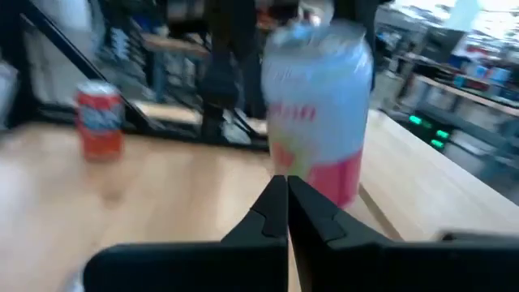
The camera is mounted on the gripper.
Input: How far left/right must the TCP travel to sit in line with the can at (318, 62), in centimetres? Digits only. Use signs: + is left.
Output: -2.0
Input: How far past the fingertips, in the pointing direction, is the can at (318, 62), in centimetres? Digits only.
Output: 4.6
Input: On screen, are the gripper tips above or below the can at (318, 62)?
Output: below
